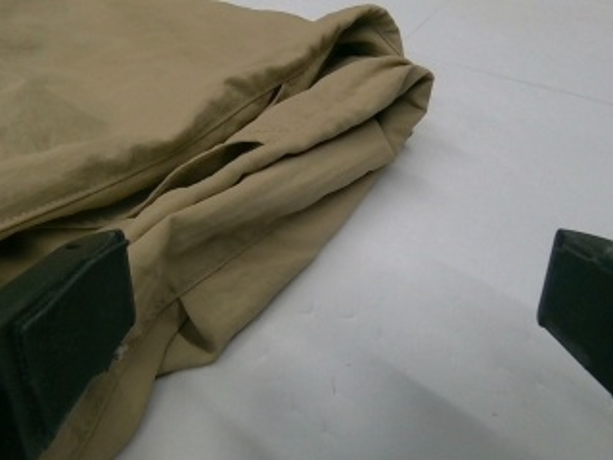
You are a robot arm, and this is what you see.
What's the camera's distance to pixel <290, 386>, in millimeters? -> Approximately 125mm.
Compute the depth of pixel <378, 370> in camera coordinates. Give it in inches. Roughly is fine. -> Estimated at 5in.
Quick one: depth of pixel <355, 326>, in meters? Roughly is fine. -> Roughly 0.14m.
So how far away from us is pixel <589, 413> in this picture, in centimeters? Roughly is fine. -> Roughly 12cm from the viewpoint.
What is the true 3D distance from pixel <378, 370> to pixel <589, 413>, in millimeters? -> Looks like 60mm.
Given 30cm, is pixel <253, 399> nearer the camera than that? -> Yes.
